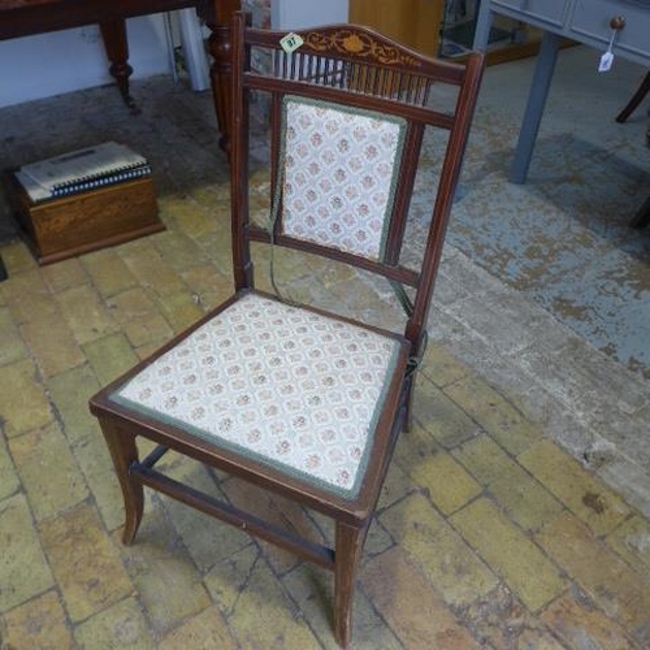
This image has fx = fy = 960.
Can you tell whether the upholstered backrest panel near x=339, y=174 is broader than 0.09 m? True or false?
True
I need to know which is nearer the camera, the chair backrest near x=347, y=148 or the wooden box near x=85, y=219.
chair backrest
Determine the physical width of the chair backrest near x=347, y=148. Report lengths in m. Round it.
0.4
Does a 0.7 m opening suffice to grasp the chair back frame near x=369, y=90 across its width? True or false?
True
